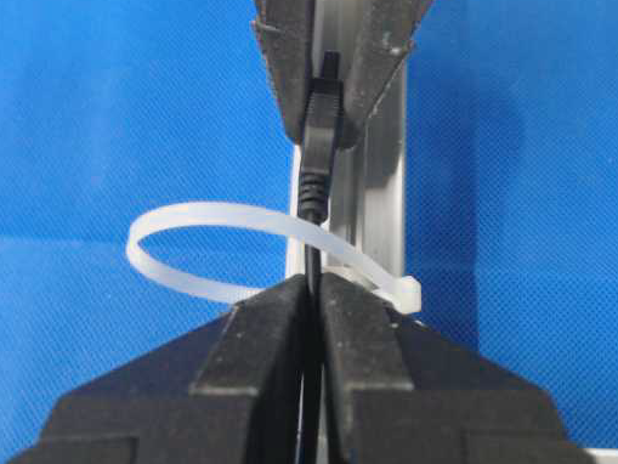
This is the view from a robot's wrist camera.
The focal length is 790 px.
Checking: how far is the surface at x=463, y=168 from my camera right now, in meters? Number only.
0.235
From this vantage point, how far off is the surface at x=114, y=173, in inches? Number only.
9.4
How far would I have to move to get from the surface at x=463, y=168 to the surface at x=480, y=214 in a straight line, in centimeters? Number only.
1.6
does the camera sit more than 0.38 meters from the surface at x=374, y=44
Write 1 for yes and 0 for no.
0
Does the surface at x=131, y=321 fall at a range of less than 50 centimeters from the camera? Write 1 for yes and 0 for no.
1
